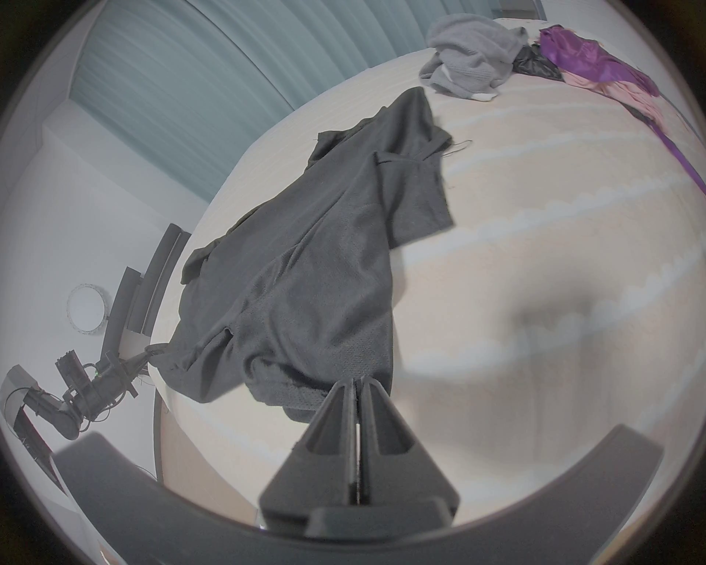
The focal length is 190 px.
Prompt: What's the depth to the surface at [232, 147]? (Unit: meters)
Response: 1.289

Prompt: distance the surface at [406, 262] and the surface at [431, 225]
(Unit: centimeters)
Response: 3.2

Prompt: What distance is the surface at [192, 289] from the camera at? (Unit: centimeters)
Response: 32.6

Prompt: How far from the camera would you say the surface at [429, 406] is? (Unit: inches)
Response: 3.5

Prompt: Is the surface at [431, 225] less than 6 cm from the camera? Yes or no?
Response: No

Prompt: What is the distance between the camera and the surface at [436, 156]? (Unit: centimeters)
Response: 15.0

